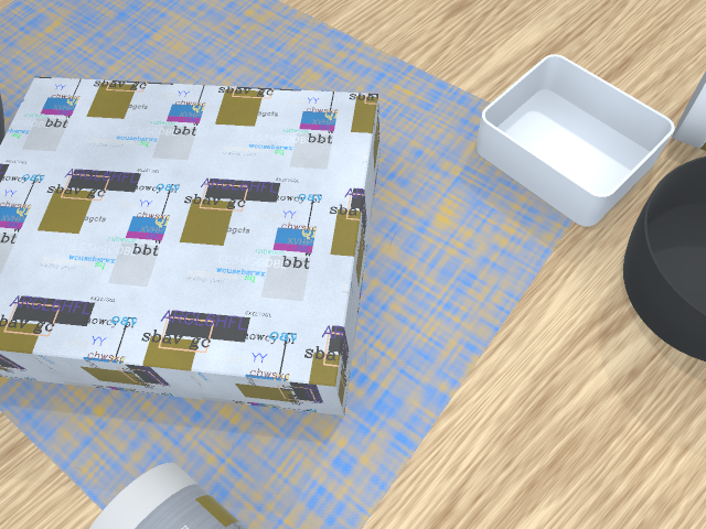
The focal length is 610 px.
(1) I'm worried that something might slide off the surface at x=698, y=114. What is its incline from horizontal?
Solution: 74°
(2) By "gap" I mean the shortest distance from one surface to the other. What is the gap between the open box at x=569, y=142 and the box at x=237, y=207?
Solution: 0.059m
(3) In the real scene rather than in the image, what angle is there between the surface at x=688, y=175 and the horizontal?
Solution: 88°
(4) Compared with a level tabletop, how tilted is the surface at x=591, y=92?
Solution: 90°
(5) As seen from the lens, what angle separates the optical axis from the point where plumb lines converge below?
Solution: 28°
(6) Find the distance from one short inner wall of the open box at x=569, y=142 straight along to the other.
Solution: 0.084m
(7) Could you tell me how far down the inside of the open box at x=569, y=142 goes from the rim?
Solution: 0.028m
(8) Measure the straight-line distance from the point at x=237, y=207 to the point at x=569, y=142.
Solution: 0.207m
